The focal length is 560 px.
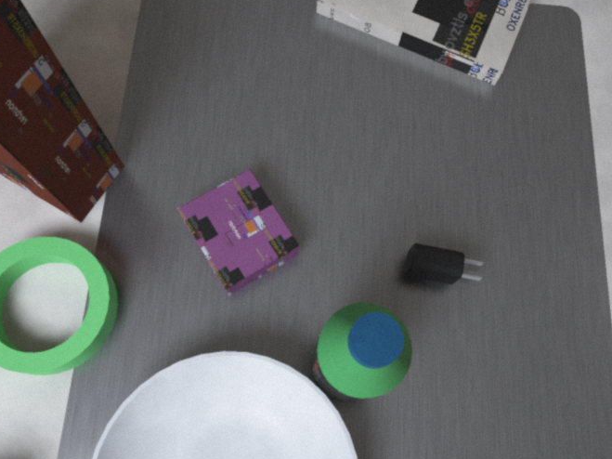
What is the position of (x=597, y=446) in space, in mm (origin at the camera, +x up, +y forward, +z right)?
(-171, 434, 230)

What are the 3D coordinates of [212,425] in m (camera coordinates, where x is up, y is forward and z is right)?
(-0.149, 0.425, -0.071)

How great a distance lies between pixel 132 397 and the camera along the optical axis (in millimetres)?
395

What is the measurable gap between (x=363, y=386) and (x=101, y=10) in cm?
43.6

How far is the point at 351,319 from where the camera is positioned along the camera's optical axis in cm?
33.7

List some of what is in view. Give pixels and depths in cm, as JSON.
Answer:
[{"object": "box", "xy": [240, 231], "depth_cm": 45.1}, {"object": "book", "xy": [436, 9], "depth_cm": 53.8}, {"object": "bottle", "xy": [361, 353], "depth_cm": 30.5}]

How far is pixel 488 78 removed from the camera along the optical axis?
53.2cm

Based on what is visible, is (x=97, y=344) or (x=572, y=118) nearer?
(x=97, y=344)

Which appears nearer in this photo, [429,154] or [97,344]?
[97,344]

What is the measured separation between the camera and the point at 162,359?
443 millimetres

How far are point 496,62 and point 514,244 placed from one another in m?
0.17

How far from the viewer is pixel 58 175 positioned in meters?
0.41

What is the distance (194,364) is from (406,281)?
0.609 ft

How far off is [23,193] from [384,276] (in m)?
0.32

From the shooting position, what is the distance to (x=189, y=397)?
42.1 centimetres

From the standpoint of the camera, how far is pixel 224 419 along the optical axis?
426 mm

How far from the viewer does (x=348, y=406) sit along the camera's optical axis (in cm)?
43.7
